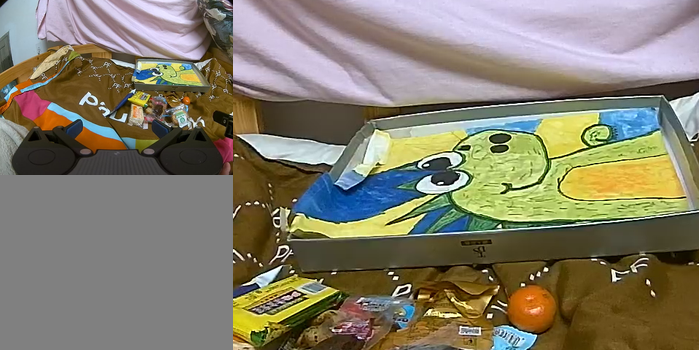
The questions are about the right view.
Query: The small orange located at (531, 308) vs the shallow grey metal tray located at (497, 249), which is nearer the lens?
Result: the small orange
Query: Looking at the picture, what's the actual width of the small orange located at (531, 308)? Measure in m.
Result: 0.034 metres
